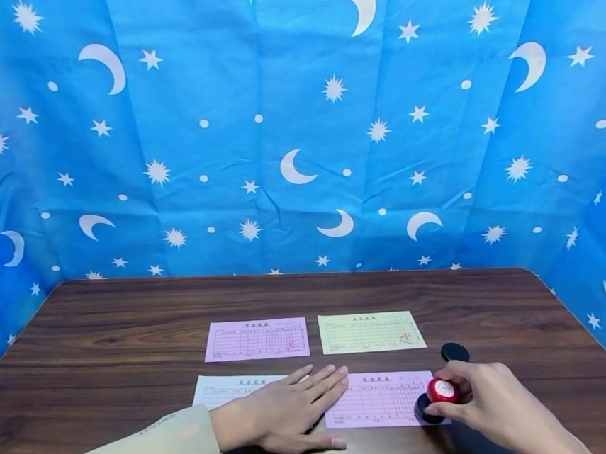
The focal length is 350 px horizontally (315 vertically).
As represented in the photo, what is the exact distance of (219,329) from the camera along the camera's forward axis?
611 mm

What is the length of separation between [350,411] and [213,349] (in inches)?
9.41

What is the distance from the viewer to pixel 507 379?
384 mm

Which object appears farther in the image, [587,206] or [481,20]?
[587,206]

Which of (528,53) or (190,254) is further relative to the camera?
(190,254)

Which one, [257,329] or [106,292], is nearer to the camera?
[257,329]

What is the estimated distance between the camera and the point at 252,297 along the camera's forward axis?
692 mm

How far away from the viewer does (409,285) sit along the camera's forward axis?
0.726m

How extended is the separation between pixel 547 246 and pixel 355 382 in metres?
0.486

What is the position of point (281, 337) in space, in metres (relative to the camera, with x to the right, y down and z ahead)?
(-0.038, 0.211, 0.602)

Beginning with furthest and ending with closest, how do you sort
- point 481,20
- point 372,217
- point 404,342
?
point 372,217, point 404,342, point 481,20

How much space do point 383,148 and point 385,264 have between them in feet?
0.890

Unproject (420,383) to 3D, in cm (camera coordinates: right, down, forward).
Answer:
(17.5, 26.1, 53.5)

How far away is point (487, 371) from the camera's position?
39.5cm

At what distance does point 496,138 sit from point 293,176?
13.56 inches

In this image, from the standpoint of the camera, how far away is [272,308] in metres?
0.664

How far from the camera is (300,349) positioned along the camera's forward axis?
0.583m

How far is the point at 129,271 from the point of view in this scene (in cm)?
71.0

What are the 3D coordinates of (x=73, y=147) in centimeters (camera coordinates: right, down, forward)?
(-38.5, -14.8, 56.5)

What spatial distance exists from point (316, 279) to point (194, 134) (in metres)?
0.403

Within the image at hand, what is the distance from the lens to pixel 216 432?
379mm

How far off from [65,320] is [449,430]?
670mm

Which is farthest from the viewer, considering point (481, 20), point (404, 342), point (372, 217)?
point (372, 217)
